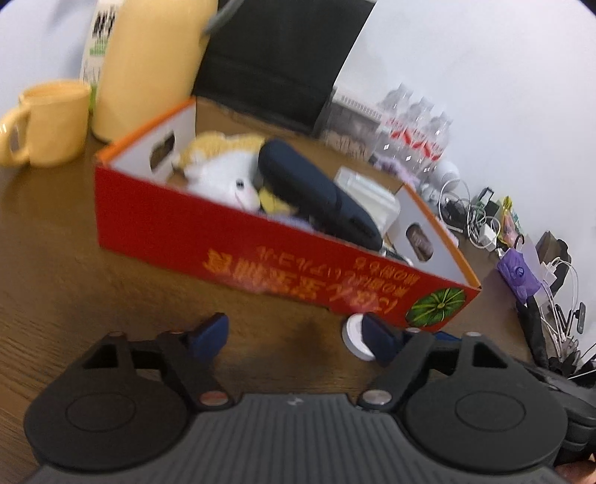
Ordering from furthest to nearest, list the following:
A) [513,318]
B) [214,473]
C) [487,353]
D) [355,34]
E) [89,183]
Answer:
1. [513,318]
2. [355,34]
3. [89,183]
4. [487,353]
5. [214,473]

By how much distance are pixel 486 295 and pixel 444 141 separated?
0.363 metres

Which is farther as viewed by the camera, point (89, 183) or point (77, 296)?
point (89, 183)

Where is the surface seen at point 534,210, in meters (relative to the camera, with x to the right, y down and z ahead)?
(0.877, -0.137, 0.737)

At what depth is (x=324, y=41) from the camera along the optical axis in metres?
0.356

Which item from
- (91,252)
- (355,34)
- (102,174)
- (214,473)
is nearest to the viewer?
(214,473)

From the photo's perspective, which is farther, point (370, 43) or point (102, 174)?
point (370, 43)

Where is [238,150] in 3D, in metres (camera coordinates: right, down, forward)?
(-0.051, -0.087, 0.234)

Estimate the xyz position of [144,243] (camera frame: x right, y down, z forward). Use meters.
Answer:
(-0.103, -0.003, 0.168)

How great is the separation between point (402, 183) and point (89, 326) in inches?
16.42

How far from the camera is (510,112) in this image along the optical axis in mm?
522

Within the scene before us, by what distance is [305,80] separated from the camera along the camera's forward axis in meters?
0.397

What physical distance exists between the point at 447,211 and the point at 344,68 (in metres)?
0.441

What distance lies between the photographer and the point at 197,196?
0.483 feet

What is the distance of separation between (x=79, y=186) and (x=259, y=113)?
317 millimetres

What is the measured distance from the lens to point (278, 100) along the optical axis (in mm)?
418

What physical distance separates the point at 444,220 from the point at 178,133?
24.38 inches

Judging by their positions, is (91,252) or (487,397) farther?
(91,252)

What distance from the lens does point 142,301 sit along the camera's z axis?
160 mm

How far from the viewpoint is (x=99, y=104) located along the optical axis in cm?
25.2

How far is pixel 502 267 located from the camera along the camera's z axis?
1.760ft

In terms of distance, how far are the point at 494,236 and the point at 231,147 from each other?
0.735 metres

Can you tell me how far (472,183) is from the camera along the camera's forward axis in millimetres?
668
